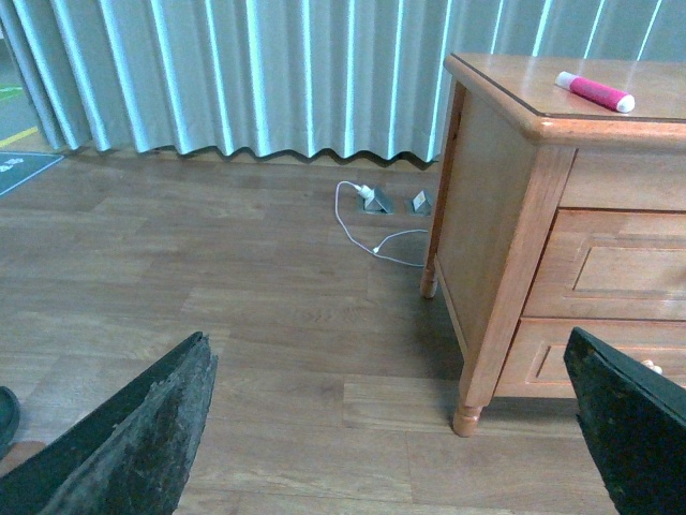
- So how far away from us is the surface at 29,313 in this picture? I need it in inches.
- 37.1 inches
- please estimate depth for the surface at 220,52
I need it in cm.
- 151.3 centimeters
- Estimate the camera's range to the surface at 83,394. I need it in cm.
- 76.2 centimeters
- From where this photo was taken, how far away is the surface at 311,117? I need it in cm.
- 162.8 centimeters
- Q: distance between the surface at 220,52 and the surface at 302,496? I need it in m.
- 1.461 meters
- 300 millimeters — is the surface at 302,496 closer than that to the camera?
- no
